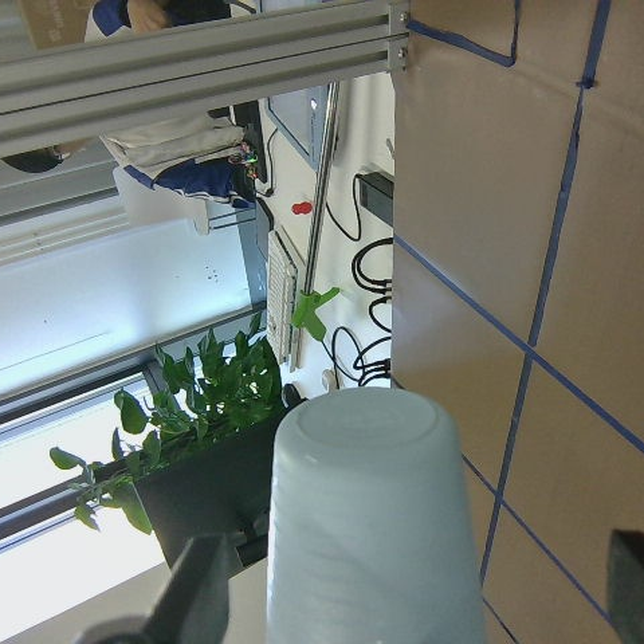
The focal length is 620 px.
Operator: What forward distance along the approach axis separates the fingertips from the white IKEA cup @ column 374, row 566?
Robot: about 1.8 centimetres
